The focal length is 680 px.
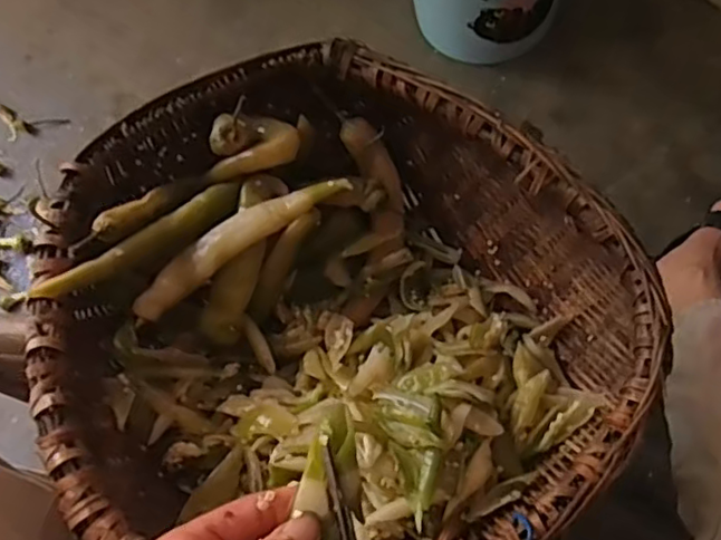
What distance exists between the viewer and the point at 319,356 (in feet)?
1.560

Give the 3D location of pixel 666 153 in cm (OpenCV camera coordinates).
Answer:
(40.5, -15.4, 88.5)

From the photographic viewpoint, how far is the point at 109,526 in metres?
0.359

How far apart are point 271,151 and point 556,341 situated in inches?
9.33

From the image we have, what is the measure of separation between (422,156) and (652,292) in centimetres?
20.4

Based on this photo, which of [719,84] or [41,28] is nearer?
[719,84]

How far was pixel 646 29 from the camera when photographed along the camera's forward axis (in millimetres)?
919

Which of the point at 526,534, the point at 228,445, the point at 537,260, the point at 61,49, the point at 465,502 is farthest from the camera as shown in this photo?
the point at 61,49

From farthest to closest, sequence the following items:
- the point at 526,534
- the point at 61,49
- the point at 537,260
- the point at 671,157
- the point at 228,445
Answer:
1. the point at 61,49
2. the point at 671,157
3. the point at 537,260
4. the point at 228,445
5. the point at 526,534

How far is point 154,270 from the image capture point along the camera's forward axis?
464mm

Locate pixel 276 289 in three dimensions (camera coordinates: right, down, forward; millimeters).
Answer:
(-59, 14, 490)

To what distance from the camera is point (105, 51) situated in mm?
1061

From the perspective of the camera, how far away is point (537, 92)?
933 millimetres

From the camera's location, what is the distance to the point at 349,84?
491 mm

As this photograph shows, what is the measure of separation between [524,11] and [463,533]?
693mm

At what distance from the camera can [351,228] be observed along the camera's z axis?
0.521 m

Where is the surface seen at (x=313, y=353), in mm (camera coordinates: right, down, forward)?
(-33, 59, 479)

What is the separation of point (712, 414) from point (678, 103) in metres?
0.510

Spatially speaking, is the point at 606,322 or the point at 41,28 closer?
the point at 606,322

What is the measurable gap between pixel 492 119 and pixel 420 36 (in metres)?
0.603

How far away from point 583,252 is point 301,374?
210 millimetres

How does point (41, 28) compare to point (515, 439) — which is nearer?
point (515, 439)

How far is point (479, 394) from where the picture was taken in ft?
1.365
